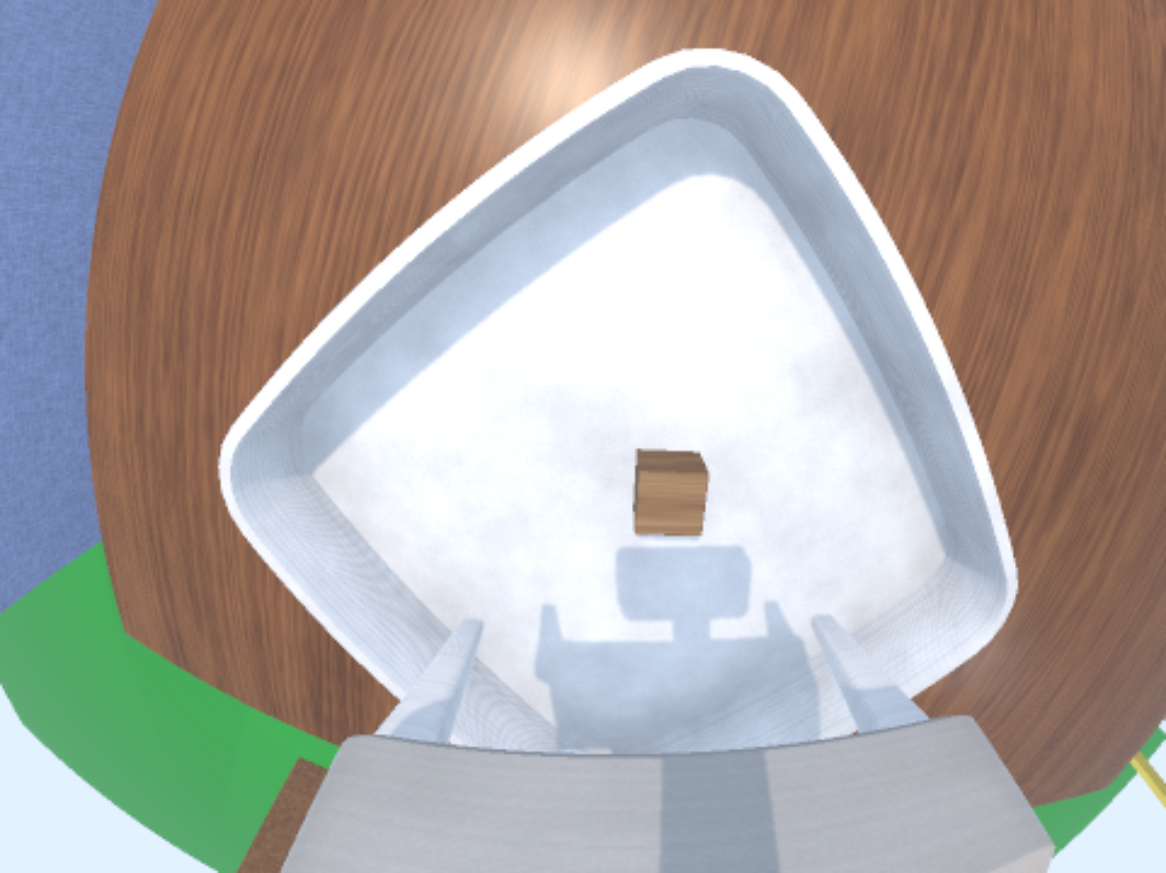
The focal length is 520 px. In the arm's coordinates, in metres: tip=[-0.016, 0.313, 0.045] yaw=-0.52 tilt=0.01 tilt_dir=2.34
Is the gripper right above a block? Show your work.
Block: pixel (670, 493)
Going straight down, the gripper lands at: (641, 520)
Error right in the picture ≈ 0.011 m
Error up in the picture ≈ 0.012 m
Picture right, in the arm's axes = (cos(yaw), sin(yaw)) = (cos(-0.52), sin(-0.52)) = (0.868, -0.497)
Picture up, in the arm's axes = (-sin(yaw), cos(yaw)) = (0.497, 0.868)
Move = error right · picture right + error up · picture up = 0.011 · (0.868, -0.497) + 0.012 · (0.497, 0.868) = (0.016, 0.005) m
Target = tip + move = (-0.016, 0.313) + (0.016, 0.005) = (0.000, 0.318) m
Length of the move = √(0.016² + 0.005²) = 0.017 m
Lined up (within 0.02 m)? 0.017 < 0.02, so yes
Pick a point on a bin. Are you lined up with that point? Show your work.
Bin: pixel (607, 357)
Going straight down, the gripper lands at: (641, 520)
Error right in the picture ≈ -0.015 m
Error up in the picture ≈ 0.060 m
Picture right, in the arm's axes = (cos(yaw), sin(yaw)) = (cos(-0.52), sin(-0.52)) = (0.868, -0.497)
Picture up, in the arm's axes = (-sin(yaw), cos(yaw)) = (0.497, 0.868)
Move = error right · picture right + error up · picture up = -0.015 · (0.868, -0.497) + 0.060 · (0.497, 0.868) = (0.017, 0.060) m
Target = tip + move = (-0.016, 0.313) + (0.017, 0.060) = (0.001, 0.373) m
Length of the move = √(0.017² + 0.060²) = 0.062 m
Lined up (within 0.02 m)? 0.062 ≥ 0.02, so no
